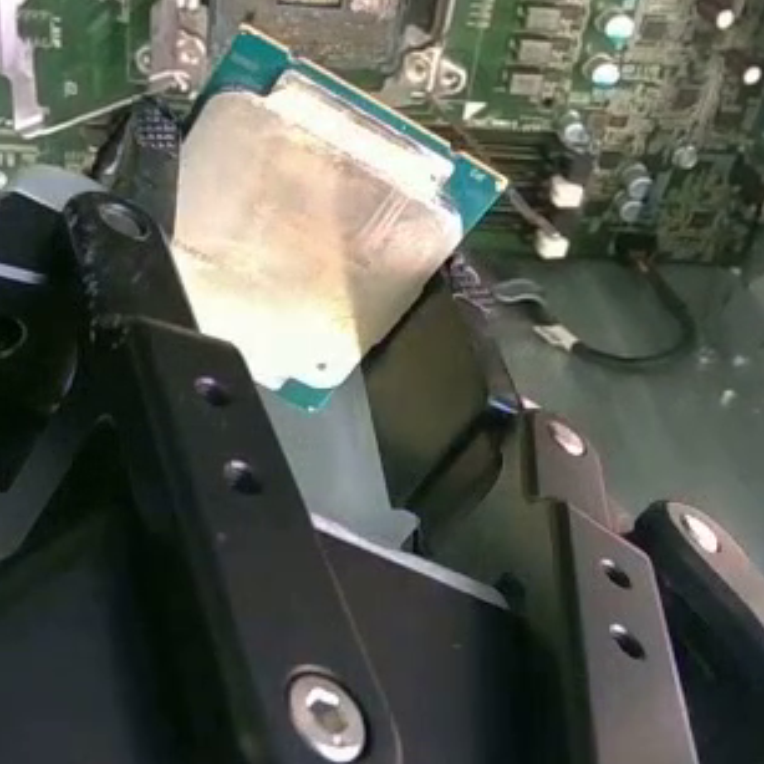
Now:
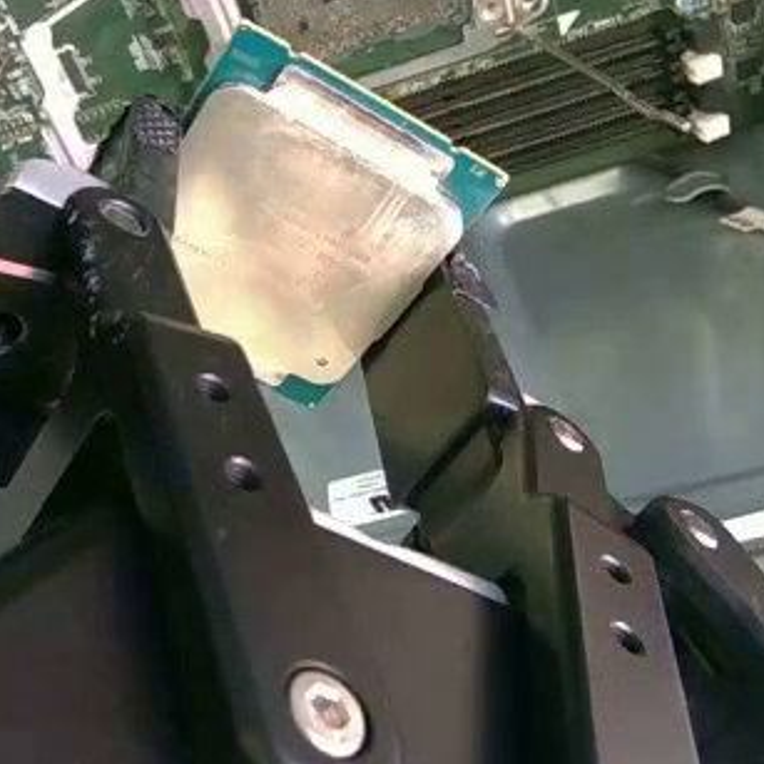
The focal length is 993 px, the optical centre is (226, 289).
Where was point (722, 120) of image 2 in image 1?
[563, 244]
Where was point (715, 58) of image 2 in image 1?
[578, 190]
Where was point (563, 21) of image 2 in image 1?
[469, 107]
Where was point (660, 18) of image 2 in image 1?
[546, 138]
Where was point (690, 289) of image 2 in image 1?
hidden
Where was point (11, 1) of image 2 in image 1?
out of view
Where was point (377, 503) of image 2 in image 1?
hidden
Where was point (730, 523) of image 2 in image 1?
hidden
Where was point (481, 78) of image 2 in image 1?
hidden
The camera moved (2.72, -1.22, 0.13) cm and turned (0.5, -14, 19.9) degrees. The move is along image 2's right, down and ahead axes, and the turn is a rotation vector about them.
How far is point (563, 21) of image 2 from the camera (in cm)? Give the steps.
Match in image 1: (469, 107)
Lens distortion: small
Without the rotation = (469, 107) rotated by (-0.5, 14, -19.9) degrees = (657, -22)
Shift in x = 657 − 563 = 94 px
Pixels from centre = 657 − 226 = 431 px
Depth = (focal length × move right − pixels from centre × move ahead) ÷ shift = (993 × 2.72 − 431 × 0.13) ÷ 94 = (2700.96 − 56.03) ÷ 94 = 2644.93 ÷ 94 = 28.1 cm
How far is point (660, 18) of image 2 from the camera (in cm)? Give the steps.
Match in image 1: (546, 138)
Lens distortion: small
Without the rotation = (546, 138) rotated by (-0.5, 14, -19.9) degrees = (755, -25)
Shift in x = 755 − 660 = 95 px
Pixels from centre = 755 − 226 = 529 px
Depth = (focal length × move right − pixels from centre × move ahead) ÷ shift = (993 × 2.72 − 529 × 0.13) ÷ 95 = (2700.96 − 68.77) ÷ 95 = 2632.19 ÷ 95 = 27.7 cm
